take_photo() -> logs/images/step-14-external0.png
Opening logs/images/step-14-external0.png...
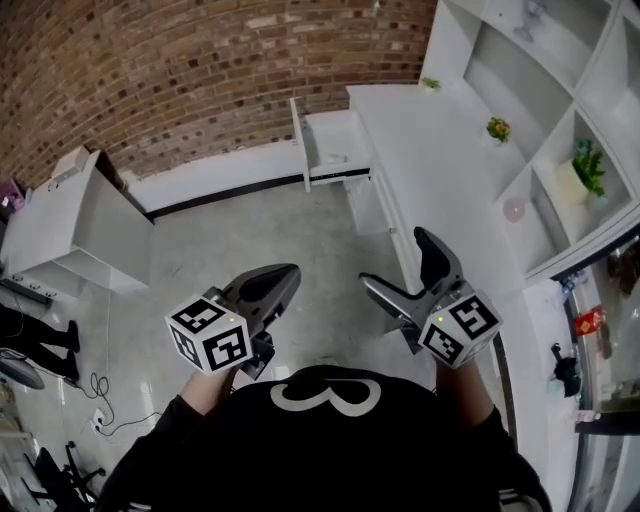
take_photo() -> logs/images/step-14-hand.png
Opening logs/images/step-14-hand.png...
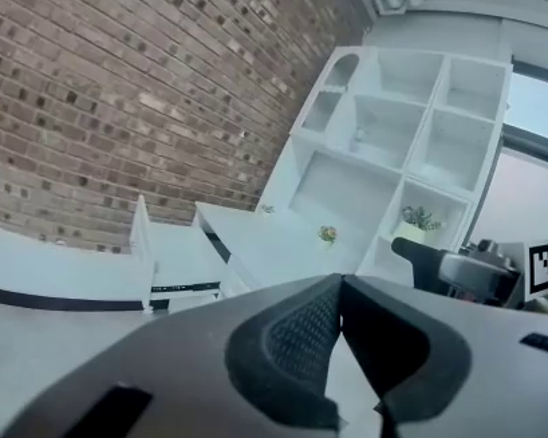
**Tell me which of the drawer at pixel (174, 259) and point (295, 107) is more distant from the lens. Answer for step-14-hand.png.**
Point (295, 107) is further away.

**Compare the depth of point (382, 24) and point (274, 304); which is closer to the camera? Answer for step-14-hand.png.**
The nearer one is point (274, 304).

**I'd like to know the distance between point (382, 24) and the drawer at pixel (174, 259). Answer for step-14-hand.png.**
Somewhere around 216.7 cm.

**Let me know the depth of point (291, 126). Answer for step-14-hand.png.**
About 125.7 cm.

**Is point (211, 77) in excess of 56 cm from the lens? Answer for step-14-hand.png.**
Yes.

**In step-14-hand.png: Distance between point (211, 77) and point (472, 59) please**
About 122.0 cm.

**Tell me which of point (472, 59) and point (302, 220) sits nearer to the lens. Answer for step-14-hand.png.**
Point (472, 59) is closer to the camera.

